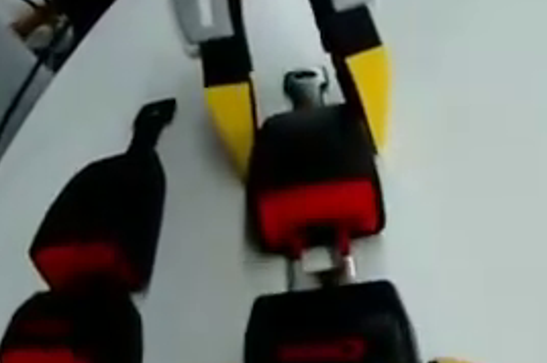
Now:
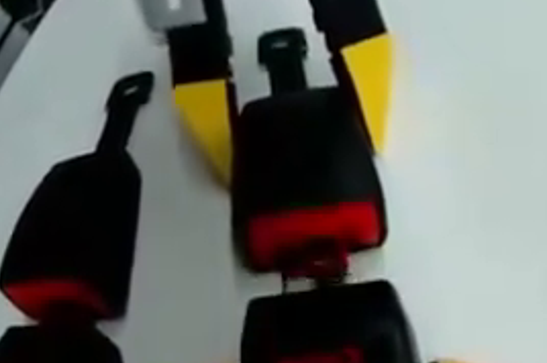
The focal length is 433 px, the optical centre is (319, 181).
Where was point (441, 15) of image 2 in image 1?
[434, 48]
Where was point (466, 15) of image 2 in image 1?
[456, 47]
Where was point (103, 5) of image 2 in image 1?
[124, 48]
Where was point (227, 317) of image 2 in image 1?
[246, 287]
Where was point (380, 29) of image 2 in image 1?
[377, 42]
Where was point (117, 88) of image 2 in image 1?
[143, 111]
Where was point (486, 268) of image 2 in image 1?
[482, 238]
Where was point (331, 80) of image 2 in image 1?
[339, 97]
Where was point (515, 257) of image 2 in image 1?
[508, 229]
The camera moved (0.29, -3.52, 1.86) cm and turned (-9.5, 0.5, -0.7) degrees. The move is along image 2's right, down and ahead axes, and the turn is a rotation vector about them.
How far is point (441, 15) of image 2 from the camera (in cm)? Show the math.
Same point in image 1: (434, 48)
Lens distortion: too large to triangulate
Depth ≈ 25.5 cm
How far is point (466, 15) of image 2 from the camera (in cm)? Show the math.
Same point in image 1: (456, 47)
Lens distortion: too large to triangulate
Depth ≈ 25.3 cm
